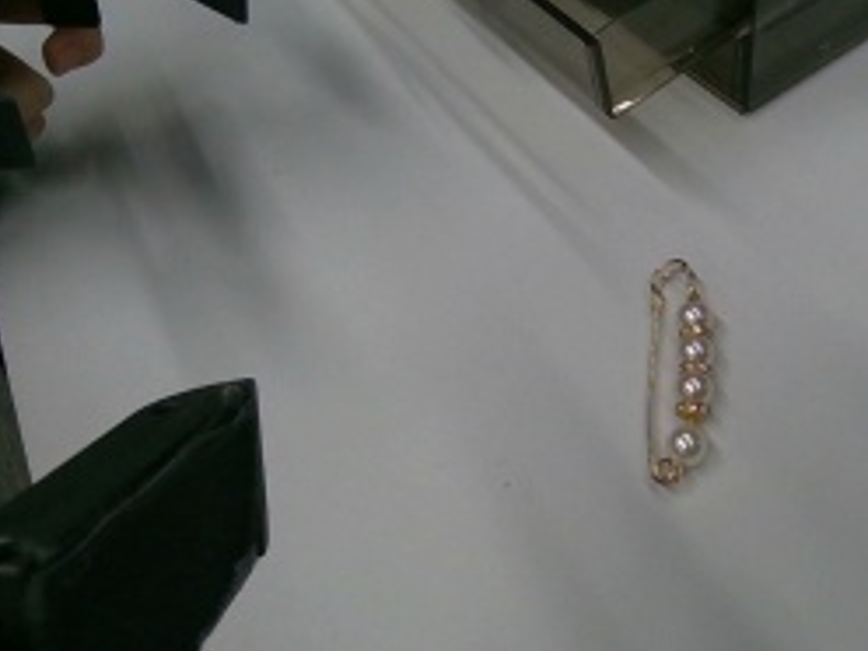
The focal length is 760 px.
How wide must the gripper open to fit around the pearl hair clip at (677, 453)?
0.019 metres
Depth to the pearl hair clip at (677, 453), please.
0.218 metres
